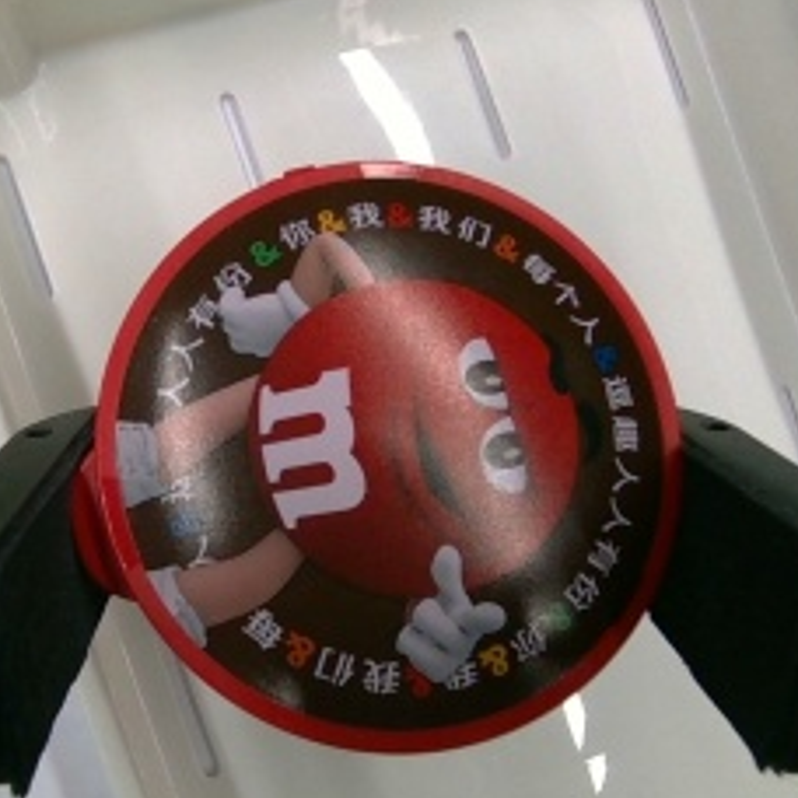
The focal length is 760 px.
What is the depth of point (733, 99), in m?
0.20
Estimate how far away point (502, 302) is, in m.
0.09
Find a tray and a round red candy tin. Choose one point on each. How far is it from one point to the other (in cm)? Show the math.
Tray: at (85, 106), depth ≈ 18.0 cm
Round red candy tin: at (383, 467), depth ≈ 8.2 cm
Gap across the image ≈ 9.8 cm
Depth gap = 18.0 − 8.2 = 9.8 cm
Straight-line distance = √(gap across the image² + depth gap²) = √(9.8² + 9.8²) = 13.9 cm
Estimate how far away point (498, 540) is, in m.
0.08
